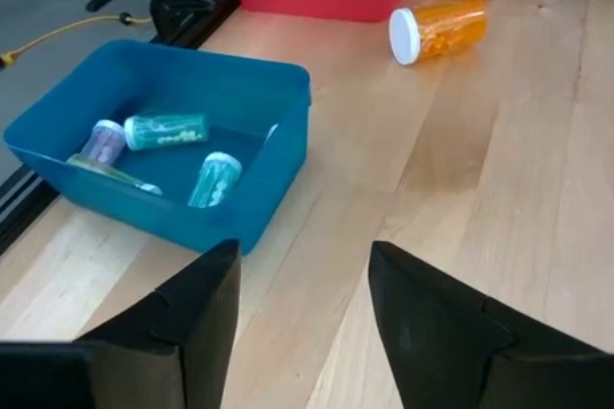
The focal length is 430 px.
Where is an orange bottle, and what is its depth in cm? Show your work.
Position in the image: (437, 29)
Endpoints: (391, 39), (487, 22)
Span in the image = √((487 − 391)² + (39 − 22)²) = 97 px
True span ≈ 7.8 cm
Depth = focal length × true span / span in the image = 430 × 7.8 / 97 = 34.6 cm
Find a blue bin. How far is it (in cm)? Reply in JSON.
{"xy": [137, 77], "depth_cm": 36.4}
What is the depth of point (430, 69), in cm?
36.7
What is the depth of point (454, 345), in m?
0.07
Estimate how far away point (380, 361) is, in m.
0.22
